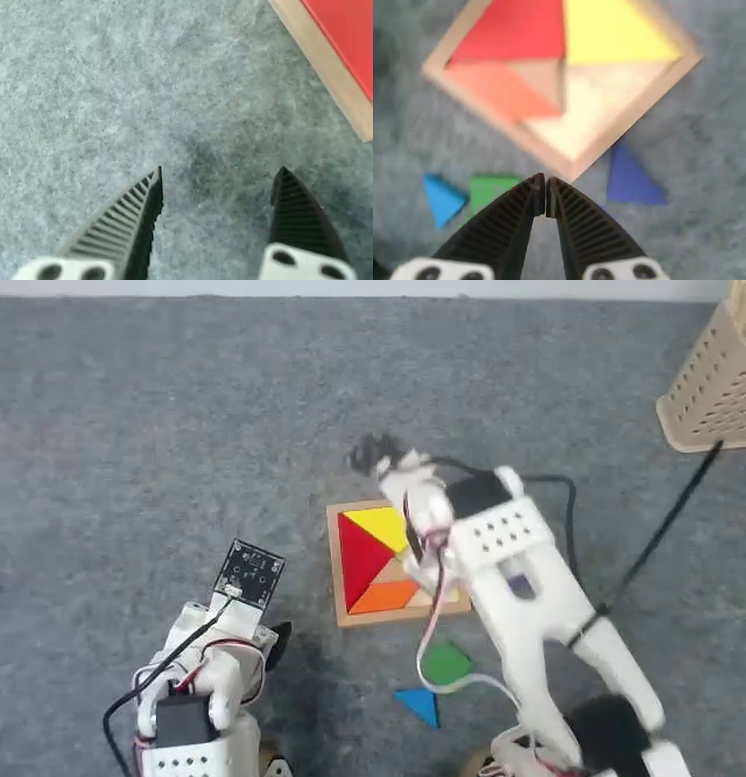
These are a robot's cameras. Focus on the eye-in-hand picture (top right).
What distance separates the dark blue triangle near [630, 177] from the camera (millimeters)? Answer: 193mm.
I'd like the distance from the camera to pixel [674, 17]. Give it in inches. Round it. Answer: Pixel [674, 17] sits about 7in away.
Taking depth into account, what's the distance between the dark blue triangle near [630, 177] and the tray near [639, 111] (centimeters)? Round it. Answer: Straight line: 5cm.
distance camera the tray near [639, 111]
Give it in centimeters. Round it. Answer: About 18cm.
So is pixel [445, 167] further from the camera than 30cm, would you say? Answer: Nope.
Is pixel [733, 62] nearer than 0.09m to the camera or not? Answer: Nope.
